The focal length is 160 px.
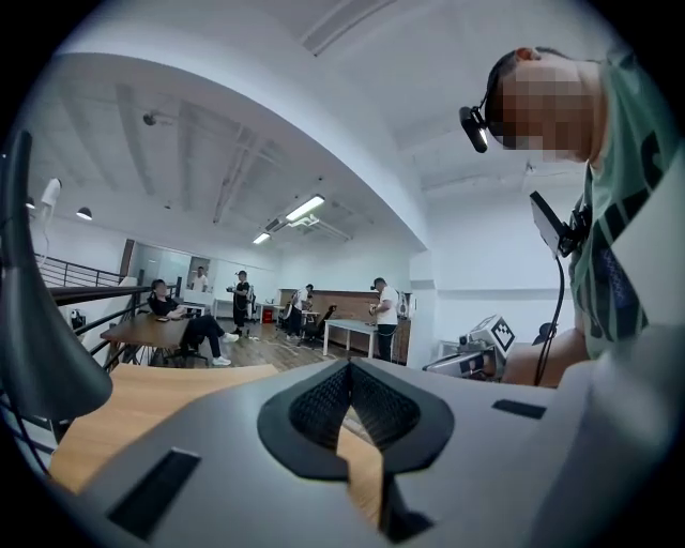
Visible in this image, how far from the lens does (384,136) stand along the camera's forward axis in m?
1.633

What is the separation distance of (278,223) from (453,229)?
3.615 m

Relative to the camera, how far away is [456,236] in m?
2.422

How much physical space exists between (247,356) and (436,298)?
3405 millimetres

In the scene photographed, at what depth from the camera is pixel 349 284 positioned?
154.86 inches

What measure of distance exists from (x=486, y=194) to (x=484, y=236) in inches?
30.73

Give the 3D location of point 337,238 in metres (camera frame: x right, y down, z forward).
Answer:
(-0.194, -1.033, 4.178)

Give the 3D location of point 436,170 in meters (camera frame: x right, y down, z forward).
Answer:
(1.504, -1.768, 2.185)

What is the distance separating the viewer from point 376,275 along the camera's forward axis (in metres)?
3.467

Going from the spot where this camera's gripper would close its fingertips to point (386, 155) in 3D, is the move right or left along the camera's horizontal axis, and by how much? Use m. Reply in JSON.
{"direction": "right", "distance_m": 0.489}

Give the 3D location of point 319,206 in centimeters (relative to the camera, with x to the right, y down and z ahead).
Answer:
(-58.9, -164.7, 352.6)

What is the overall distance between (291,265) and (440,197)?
5.128 metres

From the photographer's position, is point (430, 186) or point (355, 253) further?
point (355, 253)

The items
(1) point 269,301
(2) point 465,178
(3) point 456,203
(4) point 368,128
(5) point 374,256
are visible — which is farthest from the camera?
(1) point 269,301

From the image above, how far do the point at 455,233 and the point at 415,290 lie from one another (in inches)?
48.08

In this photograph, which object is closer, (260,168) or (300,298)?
(260,168)

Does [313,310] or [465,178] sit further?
[313,310]

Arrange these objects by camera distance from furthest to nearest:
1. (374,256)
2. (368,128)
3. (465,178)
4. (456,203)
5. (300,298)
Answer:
(300,298)
(374,256)
(456,203)
(465,178)
(368,128)

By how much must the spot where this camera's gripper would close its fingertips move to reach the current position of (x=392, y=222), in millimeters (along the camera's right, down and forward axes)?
(559, -720, 1739)

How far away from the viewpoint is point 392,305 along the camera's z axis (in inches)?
86.69

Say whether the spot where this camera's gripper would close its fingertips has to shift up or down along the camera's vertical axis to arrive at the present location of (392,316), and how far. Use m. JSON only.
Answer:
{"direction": "down", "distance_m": 0.497}

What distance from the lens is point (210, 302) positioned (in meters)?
2.795

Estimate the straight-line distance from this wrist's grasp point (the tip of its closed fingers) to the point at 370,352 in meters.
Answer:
2.723

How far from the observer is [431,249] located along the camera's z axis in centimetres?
254.1

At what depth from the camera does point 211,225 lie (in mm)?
4752

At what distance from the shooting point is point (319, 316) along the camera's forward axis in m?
4.590

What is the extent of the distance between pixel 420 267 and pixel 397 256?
67.7cm
